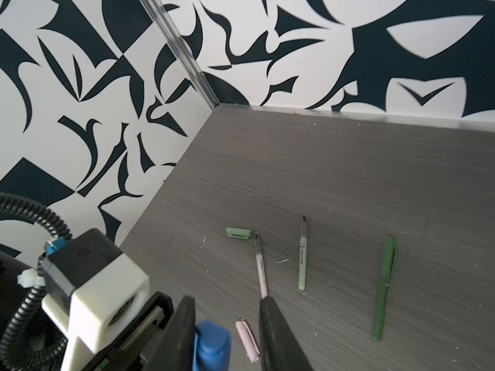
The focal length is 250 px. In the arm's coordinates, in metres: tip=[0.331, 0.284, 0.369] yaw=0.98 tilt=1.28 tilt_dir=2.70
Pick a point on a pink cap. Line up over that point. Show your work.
Pink cap: pixel (247, 340)
Going straight down, the gripper lands: below the image
Error right in the image ≈ -0.138 m
Error up in the image ≈ 0.062 m
Image right, in the arm's axes = (cos(yaw), sin(yaw)) = (cos(0.98), sin(0.98)) = (0.557, 0.830)
Image up, in the arm's axes = (-sin(yaw), cos(yaw)) = (-0.830, 0.557)
Move = error right · image right + error up · image up = -0.138 · (0.557, 0.830) + 0.062 · (-0.830, 0.557) = (-0.128, -0.080) m
Goal = tip + move = (0.331, 0.284) + (-0.128, -0.080) = (0.203, 0.204) m
Length of the move = √((-0.128)² + (-0.080)²) = 0.151 m
Lined up before the move (within 0.02 m)? 0.151 ≥ 0.02, so no
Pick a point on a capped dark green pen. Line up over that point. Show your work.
Capped dark green pen: pixel (385, 287)
Going straight down, the gripper lands: below the image
Error right in the image ≈ 0.080 m
Error up in the image ≈ 0.100 m
Image right, in the arm's axes = (cos(yaw), sin(yaw)) = (cos(0.98), sin(0.98)) = (0.557, 0.830)
Image up, in the arm's axes = (-sin(yaw), cos(yaw)) = (-0.830, 0.557)
Move = error right · image right + error up · image up = 0.080 · (0.557, 0.830) + 0.100 · (-0.830, 0.557) = (-0.038, 0.122) m
Goal = tip + move = (0.331, 0.284) + (-0.038, 0.122) = (0.293, 0.406) m
Length of the move = √((-0.038)² + 0.122²) = 0.128 m
Lined up before the move (within 0.02 m)? 0.128 ≥ 0.02, so no
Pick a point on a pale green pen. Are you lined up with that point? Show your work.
Pale green pen: pixel (303, 256)
Going straight down, the gripper lands: below the image
Error right in the image ≈ -0.025 m
Error up in the image ≈ 0.166 m
Image right, in the arm's axes = (cos(yaw), sin(yaw)) = (cos(0.98), sin(0.98)) = (0.557, 0.830)
Image up, in the arm's axes = (-sin(yaw), cos(yaw)) = (-0.830, 0.557)
Move = error right · image right + error up · image up = -0.025 · (0.557, 0.830) + 0.166 · (-0.830, 0.557) = (-0.152, 0.072) m
Goal = tip + move = (0.331, 0.284) + (-0.152, 0.072) = (0.179, 0.356) m
Length of the move = √((-0.152)² + 0.072²) = 0.168 m
Lined up (within 0.02 m)? 0.168 ≥ 0.02, so no
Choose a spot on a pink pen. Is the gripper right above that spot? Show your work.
Pink pen: pixel (261, 267)
Going straight down, the gripper lands: below the image
Error right in the image ≈ -0.103 m
Error up in the image ≈ 0.164 m
Image right, in the arm's axes = (cos(yaw), sin(yaw)) = (cos(0.98), sin(0.98)) = (0.557, 0.830)
Image up, in the arm's axes = (-sin(yaw), cos(yaw)) = (-0.830, 0.557)
Move = error right · image right + error up · image up = -0.103 · (0.557, 0.830) + 0.164 · (-0.830, 0.557) = (-0.193, 0.006) m
Goal = tip + move = (0.331, 0.284) + (-0.193, 0.006) = (0.138, 0.290) m
Length of the move = √((-0.193)² + 0.006²) = 0.193 m
Lined up (within 0.02 m)? 0.193 ≥ 0.02, so no
